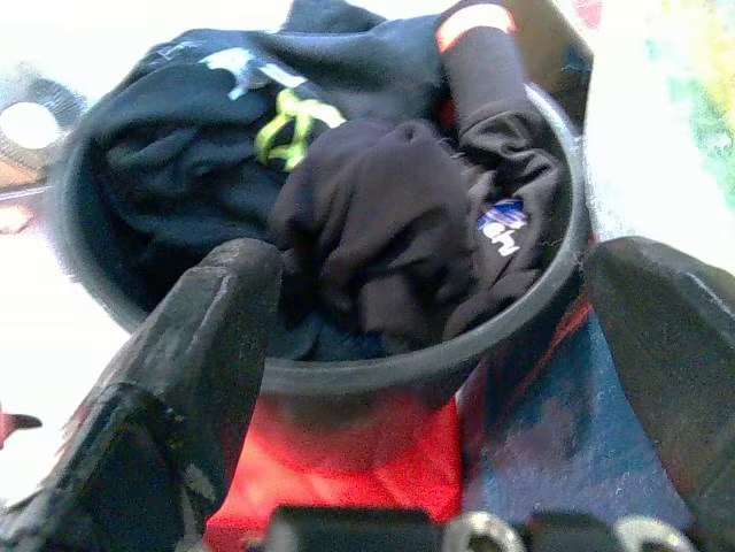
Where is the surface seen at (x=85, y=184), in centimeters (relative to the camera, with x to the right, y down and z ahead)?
(-14.5, -4.4, 23.7)

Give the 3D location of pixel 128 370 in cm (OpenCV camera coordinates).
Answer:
(-3.0, 1.3, 5.8)

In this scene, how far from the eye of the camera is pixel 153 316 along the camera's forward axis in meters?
0.066

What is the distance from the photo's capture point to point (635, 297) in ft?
0.281

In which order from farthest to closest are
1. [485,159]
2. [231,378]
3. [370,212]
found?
1. [485,159]
2. [370,212]
3. [231,378]

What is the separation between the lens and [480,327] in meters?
0.197

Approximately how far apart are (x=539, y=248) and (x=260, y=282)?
18.4cm

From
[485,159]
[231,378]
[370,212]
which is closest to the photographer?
[231,378]

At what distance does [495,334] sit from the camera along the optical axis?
194 millimetres

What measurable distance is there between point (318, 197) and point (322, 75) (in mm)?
140

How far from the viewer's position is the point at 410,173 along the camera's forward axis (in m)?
0.200

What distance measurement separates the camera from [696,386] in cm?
7.0

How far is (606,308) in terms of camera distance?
97mm

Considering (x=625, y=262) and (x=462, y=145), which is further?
(x=462, y=145)

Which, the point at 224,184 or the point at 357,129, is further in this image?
the point at 224,184

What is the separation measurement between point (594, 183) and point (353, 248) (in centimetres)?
11.3

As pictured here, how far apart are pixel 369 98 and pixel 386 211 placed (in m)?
0.148

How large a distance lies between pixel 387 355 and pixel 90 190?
0.575 feet

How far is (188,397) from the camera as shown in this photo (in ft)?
0.198

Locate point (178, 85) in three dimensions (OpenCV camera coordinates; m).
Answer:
(-0.100, -0.097, 0.245)

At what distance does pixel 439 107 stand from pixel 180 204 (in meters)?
0.188

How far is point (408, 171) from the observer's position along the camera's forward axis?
20.0cm
